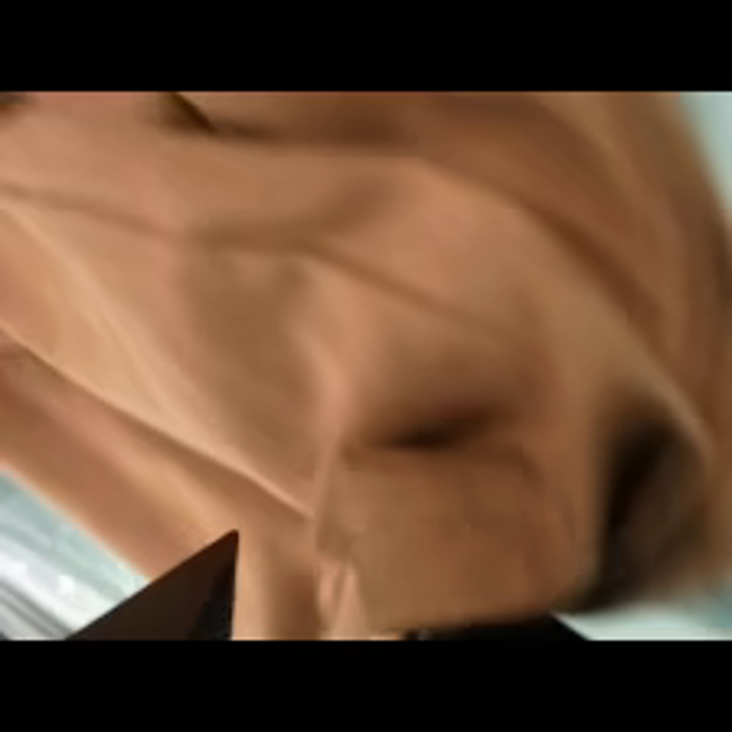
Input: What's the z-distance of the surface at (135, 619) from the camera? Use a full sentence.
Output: The surface at (135, 619) sits 137 millimetres from the camera.
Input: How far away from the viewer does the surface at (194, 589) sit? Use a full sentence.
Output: The surface at (194, 589) appears at a camera distance of 153 millimetres.
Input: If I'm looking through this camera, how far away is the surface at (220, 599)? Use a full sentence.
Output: Along the camera's viewing axis, the surface at (220, 599) is 168 millimetres out.
